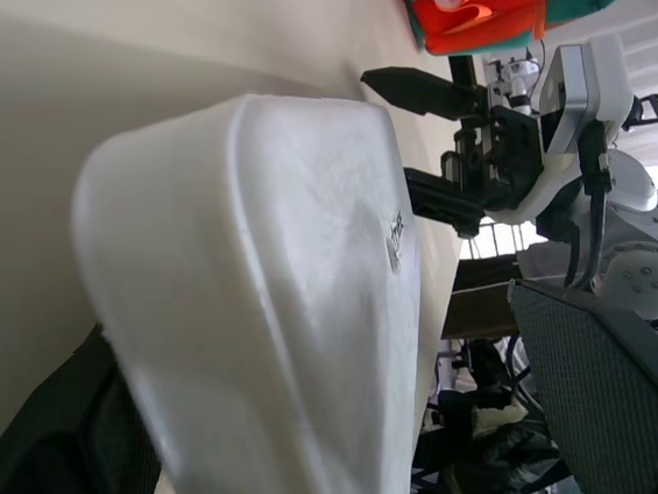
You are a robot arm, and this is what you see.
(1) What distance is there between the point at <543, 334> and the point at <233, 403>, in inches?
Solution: 2.4 inches
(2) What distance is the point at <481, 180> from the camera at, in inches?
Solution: 9.8 inches
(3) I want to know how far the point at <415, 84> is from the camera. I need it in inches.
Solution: 10.4 inches
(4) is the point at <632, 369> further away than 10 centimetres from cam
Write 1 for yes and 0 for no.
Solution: 0
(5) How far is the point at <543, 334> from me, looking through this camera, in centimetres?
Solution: 8.9 centimetres
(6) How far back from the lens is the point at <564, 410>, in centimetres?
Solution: 8.1 centimetres
